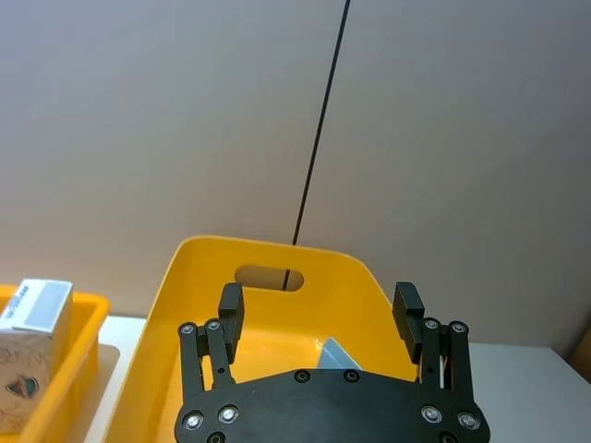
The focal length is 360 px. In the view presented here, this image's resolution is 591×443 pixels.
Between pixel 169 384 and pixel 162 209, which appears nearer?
pixel 169 384

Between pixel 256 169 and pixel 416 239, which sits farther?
pixel 416 239

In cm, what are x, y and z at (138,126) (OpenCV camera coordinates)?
(-14.9, -9.0, 34.1)

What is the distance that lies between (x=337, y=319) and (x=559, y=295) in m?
0.314

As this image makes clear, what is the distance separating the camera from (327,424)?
10.4 centimetres

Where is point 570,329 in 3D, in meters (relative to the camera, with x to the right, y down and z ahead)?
(0.390, 0.155, 0.514)

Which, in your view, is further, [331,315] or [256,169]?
[331,315]

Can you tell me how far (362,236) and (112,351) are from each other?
294 millimetres

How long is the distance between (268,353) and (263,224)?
0.486 feet

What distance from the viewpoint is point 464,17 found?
0.337 meters

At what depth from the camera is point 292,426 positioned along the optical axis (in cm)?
10.4

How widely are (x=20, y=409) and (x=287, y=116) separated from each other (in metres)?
0.321

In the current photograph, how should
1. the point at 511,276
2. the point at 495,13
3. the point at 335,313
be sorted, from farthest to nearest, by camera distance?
1. the point at 511,276
2. the point at 335,313
3. the point at 495,13

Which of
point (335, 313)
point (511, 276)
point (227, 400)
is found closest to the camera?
point (227, 400)

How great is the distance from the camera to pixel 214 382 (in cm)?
12.5

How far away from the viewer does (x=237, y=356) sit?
39.9cm

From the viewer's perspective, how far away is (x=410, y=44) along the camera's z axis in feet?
1.122

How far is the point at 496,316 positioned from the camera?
1.609 feet

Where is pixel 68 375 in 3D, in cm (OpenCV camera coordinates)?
(-15.9, 10.7, 25.1)

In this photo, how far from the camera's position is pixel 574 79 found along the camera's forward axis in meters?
0.371

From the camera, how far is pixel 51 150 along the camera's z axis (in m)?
0.339

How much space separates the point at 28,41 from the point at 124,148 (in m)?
0.110

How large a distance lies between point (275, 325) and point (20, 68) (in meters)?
0.356
